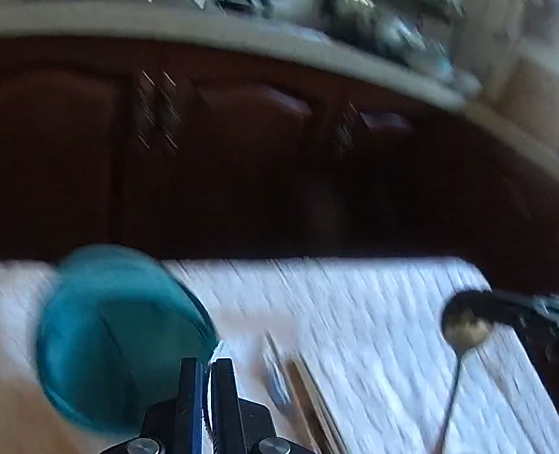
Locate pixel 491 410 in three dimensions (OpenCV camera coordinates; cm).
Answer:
(29.2, 22.4, 43.0)

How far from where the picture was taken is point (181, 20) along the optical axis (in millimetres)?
576

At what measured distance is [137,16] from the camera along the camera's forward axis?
541 mm

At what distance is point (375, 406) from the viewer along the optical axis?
39.6cm

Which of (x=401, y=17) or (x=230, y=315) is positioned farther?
(x=401, y=17)

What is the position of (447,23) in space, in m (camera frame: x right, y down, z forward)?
(0.687, -0.801, 1.312)

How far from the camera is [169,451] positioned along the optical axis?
0.073 metres

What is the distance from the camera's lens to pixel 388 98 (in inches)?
34.27

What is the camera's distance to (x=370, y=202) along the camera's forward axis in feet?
3.414

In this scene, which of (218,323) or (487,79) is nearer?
(218,323)

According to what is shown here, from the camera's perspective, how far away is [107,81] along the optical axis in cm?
59.8

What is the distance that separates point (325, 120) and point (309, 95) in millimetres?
76

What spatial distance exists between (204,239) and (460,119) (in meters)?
0.755

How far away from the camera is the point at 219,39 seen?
2.043 ft

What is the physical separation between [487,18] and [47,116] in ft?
5.542

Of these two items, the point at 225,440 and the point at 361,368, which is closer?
the point at 225,440

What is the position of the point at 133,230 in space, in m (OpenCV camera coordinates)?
(-0.305, 0.004, 0.794)

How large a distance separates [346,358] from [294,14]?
1172 millimetres

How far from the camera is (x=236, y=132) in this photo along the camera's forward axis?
2.516 ft

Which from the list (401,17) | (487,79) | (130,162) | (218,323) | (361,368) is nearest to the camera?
(218,323)

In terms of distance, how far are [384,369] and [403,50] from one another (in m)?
1.102

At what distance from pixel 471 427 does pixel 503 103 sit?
1.364 m

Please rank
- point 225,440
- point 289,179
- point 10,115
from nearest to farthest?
point 225,440
point 10,115
point 289,179
